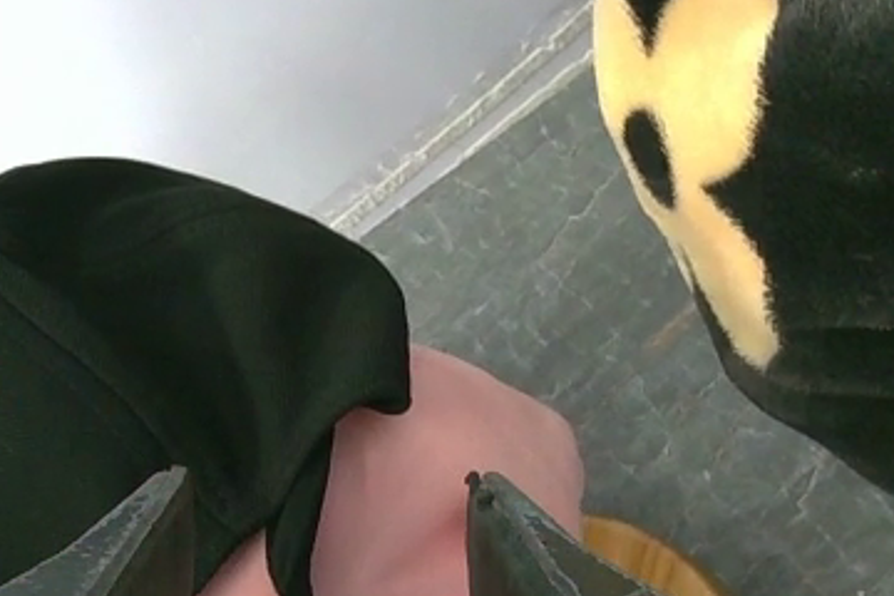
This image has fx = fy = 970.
Q1. If I crop the image to keep only what lies left of the gripper, will the black hat located at (110, 321) still be in the crop?
A1. yes

Q2. A robot computes the horizontal offset from the black hat located at (110, 321) to the pink hat located at (393, 532) in image pixels, with x increasing rightward. Is that offset negative or positive?
A2. positive

Q3. If your eyes travel up the frame, which of the pink hat located at (393, 532) or the black hat located at (110, 321) is the final one they meet?
A3. the black hat

